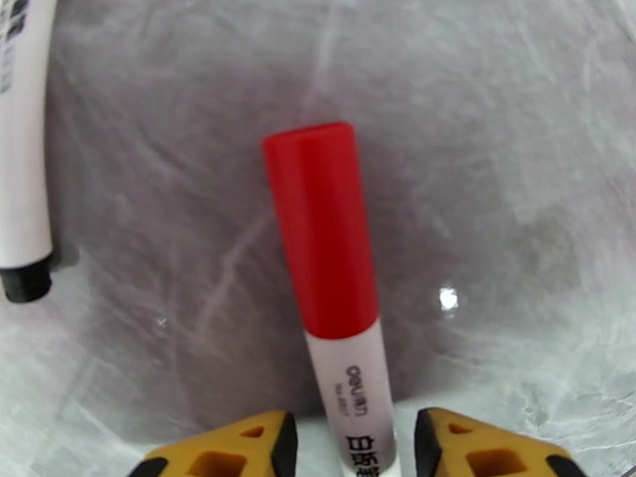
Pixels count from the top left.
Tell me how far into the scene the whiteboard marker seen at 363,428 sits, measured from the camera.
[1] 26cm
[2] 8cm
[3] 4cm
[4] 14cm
[2]
